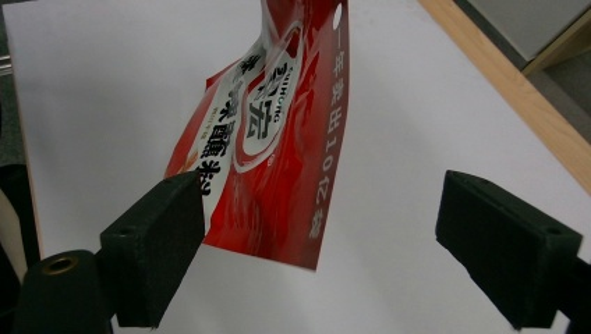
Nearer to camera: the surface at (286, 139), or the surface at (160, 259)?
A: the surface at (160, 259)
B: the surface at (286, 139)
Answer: A
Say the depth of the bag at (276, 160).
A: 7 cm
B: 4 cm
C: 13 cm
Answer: C
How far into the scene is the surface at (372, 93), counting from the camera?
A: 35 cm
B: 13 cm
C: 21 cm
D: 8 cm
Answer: A
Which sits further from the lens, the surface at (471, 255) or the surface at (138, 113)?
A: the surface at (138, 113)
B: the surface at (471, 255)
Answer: A
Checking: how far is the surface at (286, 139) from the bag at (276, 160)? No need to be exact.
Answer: 1 cm
